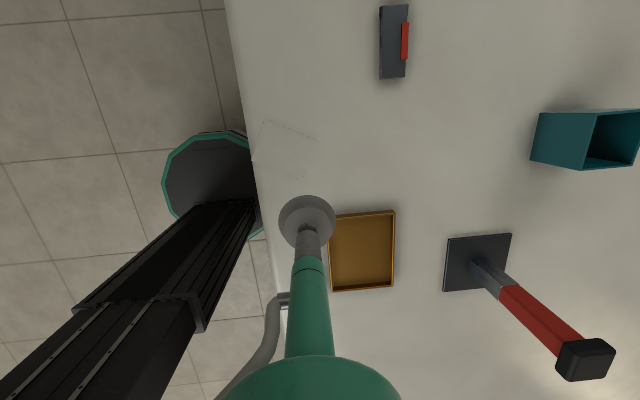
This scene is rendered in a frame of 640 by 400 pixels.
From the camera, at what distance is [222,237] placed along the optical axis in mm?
824

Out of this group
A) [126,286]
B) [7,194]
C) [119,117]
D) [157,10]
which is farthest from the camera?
[7,194]

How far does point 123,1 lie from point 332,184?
1.387 metres

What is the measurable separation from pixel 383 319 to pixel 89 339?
2.012ft

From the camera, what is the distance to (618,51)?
0.420 m

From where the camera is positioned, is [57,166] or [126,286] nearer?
[126,286]

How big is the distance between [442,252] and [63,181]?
187.2cm

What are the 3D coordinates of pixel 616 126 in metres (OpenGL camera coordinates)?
(0.490, 0.121, -0.404)

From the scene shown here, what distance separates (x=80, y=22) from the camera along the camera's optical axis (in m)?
1.107

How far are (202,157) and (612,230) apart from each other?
1.326 m

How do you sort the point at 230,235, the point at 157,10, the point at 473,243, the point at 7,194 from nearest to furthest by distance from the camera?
the point at 473,243
the point at 230,235
the point at 157,10
the point at 7,194

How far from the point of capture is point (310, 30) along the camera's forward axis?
385mm

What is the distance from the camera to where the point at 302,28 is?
383mm

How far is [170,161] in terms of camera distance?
1095 millimetres

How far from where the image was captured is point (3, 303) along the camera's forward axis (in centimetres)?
158.2

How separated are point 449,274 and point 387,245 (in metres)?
0.167

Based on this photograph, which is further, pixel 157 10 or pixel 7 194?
pixel 7 194

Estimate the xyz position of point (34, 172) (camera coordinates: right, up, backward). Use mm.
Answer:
(-1538, 148, -1317)

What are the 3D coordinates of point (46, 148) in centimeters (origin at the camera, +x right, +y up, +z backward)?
(-143.1, 27.0, -128.0)

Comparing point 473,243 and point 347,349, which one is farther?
point 347,349

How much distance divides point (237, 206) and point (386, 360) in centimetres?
81.2

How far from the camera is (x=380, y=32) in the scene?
38.6 centimetres

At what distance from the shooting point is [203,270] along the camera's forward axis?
660mm
